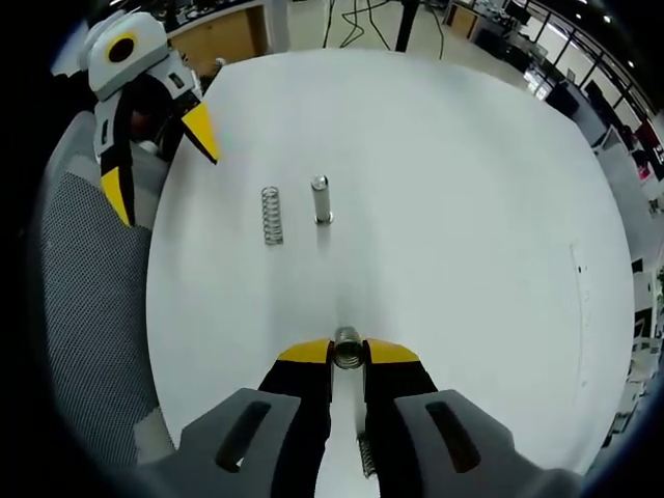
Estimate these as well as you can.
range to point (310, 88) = 259 millimeters
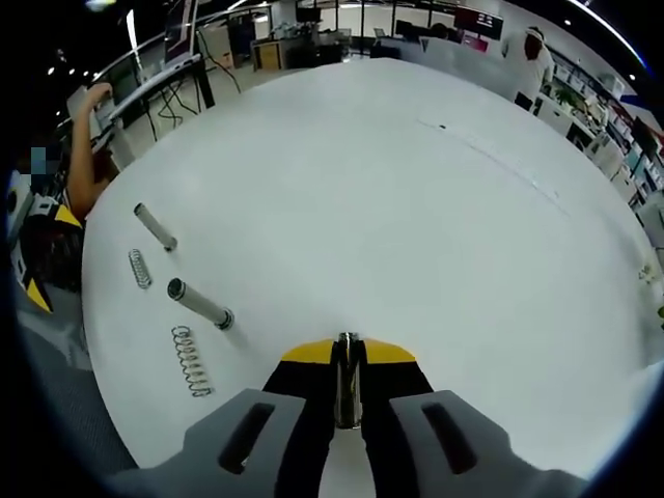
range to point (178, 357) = 117 millimeters
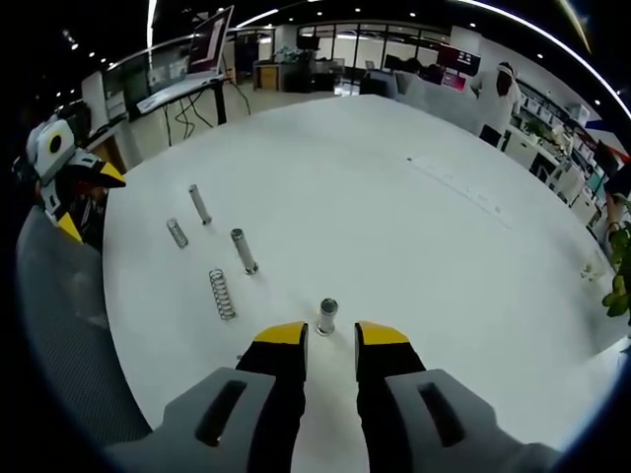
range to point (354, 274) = 216 millimeters
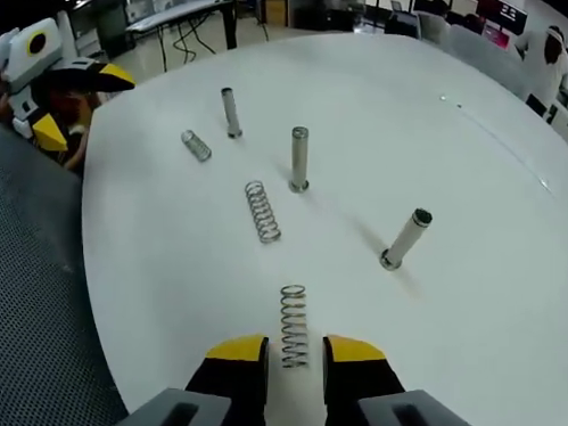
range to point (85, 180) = 246 millimeters
